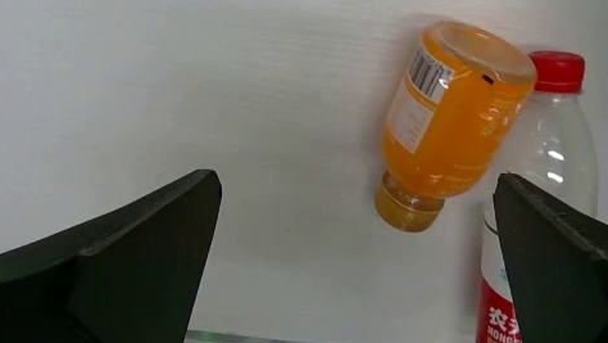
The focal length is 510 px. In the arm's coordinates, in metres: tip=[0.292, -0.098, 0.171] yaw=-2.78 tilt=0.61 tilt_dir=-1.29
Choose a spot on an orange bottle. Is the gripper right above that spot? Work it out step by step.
Orange bottle: at (466, 84)
Where the gripper would land: (350, 81)
Gap right in the image ≈ 0.052 m
Gap up in the image ≈ 0.012 m
Image right, in the arm's axes = (cos(yaw), sin(yaw)) = (cos(-2.78), sin(-2.78)) = (-0.935, -0.354)
Image up, in the arm's axes = (-sin(yaw), cos(yaw)) = (0.354, -0.935)
Move = gap right * image right + gap up * image up = 0.052 * (-0.935, -0.354) + 0.012 * (0.354, -0.935) = (-0.044, -0.030) m
Target = tip + move = (0.292, -0.098) + (-0.044, -0.030) = (0.248, -0.128) m
Distance to move = sqrt((-0.044)^2 + (-0.030)^2) = 0.053 m
Lined up (within 0.02 m)? 0.053 >= 0.02, so no
